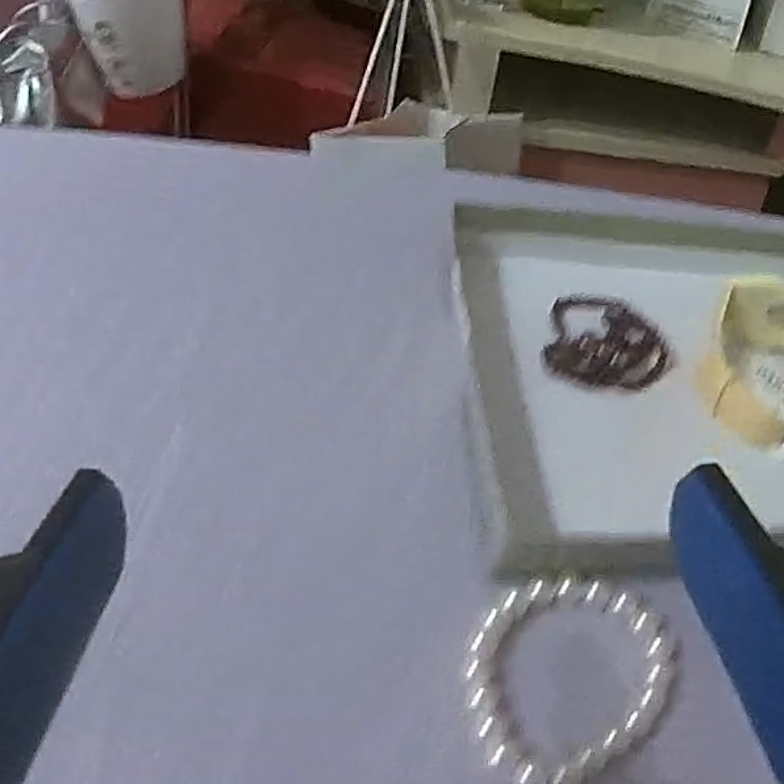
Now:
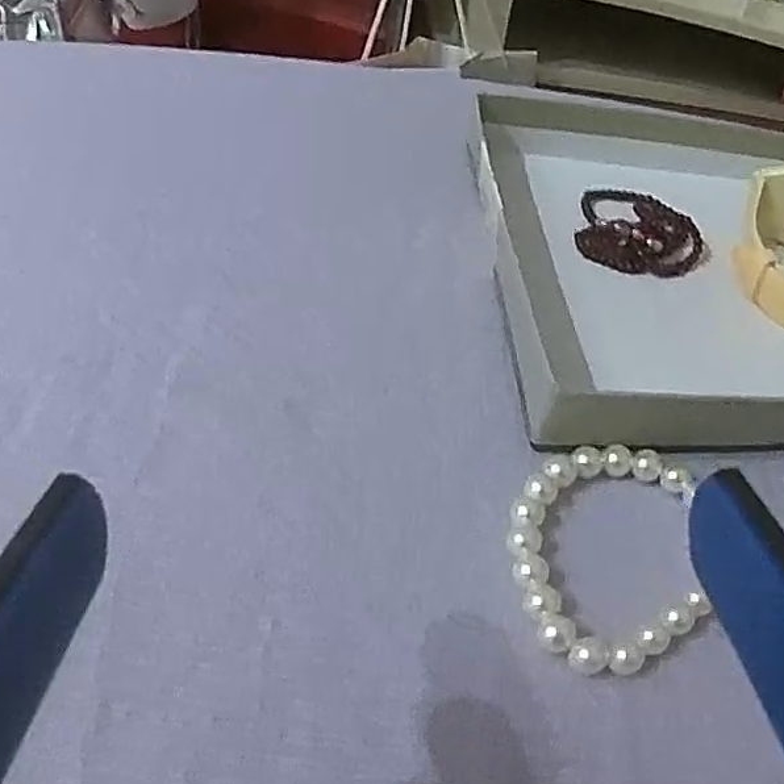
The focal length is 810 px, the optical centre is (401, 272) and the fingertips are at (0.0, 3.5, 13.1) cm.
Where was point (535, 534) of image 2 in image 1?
[488, 663]
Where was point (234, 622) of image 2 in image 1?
[207, 741]
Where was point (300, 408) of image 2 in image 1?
[269, 534]
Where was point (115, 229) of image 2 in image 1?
[98, 348]
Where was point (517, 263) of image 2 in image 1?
[480, 386]
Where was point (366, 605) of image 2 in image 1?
[330, 730]
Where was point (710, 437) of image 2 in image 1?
[661, 557]
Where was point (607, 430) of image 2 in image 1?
[558, 563]
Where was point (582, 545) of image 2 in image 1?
[531, 671]
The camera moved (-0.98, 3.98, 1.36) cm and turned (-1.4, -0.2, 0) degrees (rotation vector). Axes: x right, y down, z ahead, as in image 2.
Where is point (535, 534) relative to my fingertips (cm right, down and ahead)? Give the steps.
Match in image 1: (488, 663)
Lens distortion: too large to triangulate
Depth ~ 20.6 cm
Right of the camera ~ 3.6 cm
Down from the camera ~ 7.0 cm
Offset = (right, down, depth) - fingertips = (3.6, 7.0, 20.6) - (0.0, 3.5, 13.1) = (3.6, 3.5, 7.5) cm
Between the fingers? no
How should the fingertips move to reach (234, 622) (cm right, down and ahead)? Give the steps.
Match in image 1: (207, 741)
Lens distortion: too large to triangulate
Depth ~ 18.0 cm
Right of the camera ~ -4.0 cm
Down from the camera ~ 8.5 cm
Offset = (right, down, depth) - fingertips = (-4.0, 8.5, 18.0) - (0.0, 3.5, 13.1) = (-4.0, 5.0, 4.9) cm
Between the fingers? no
